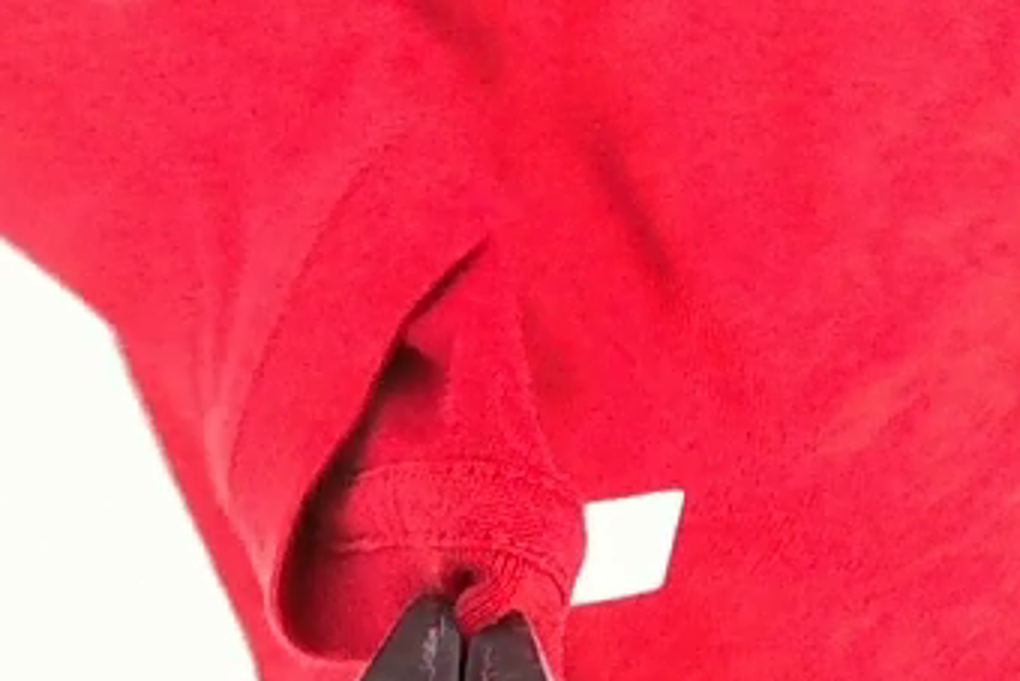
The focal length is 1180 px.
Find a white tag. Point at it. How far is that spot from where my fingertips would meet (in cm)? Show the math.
Where the fingertips would meet: at (478, 613), depth ≈ 14.9 cm
White tag: at (628, 544), depth ≈ 22.9 cm
Forward = object depth − fingertip depth = 22.9 − 14.9 = 8.0 cm
Right of the fingertips ≈ 2.6 cm
Down from the fingertips ≈ -0.5 cm
Total distance = √(forward² + right² + down²) = √(8.0² + 2.6² + (-0.5)²) = 8.4 cm
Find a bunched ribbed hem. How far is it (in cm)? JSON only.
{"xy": [511, 535], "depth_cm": 15.1}
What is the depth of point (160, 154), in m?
0.19
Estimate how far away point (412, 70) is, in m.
0.19
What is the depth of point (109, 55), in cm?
18.7
